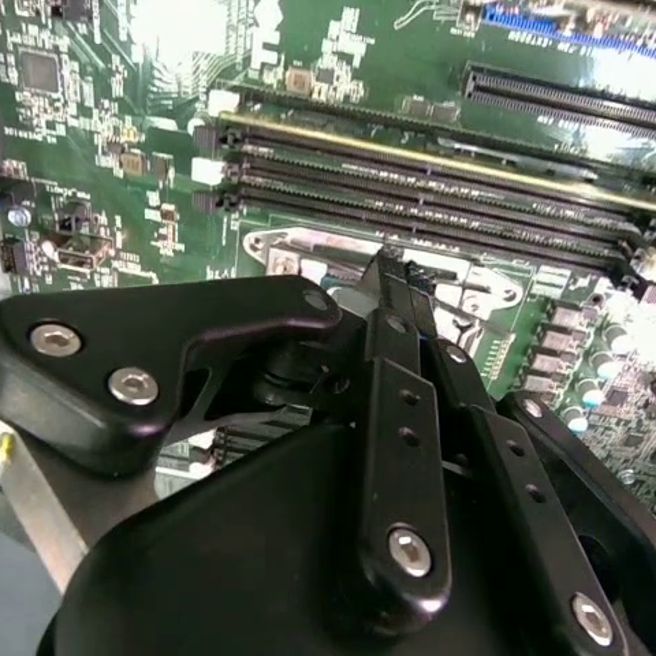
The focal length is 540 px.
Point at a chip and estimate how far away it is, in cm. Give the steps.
Position in the image: (38, 64)
Endpoints: (39, 52), (39, 90)
Span in the image = 90 - 52 = 38 px
Actual span ~ 1.1 cm
Depth = focal length * actual span / span in the image = 540 * 1.1 / 38 = 15.6 cm
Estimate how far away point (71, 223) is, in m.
0.188
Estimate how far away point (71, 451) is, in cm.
6.9
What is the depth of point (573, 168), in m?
0.171
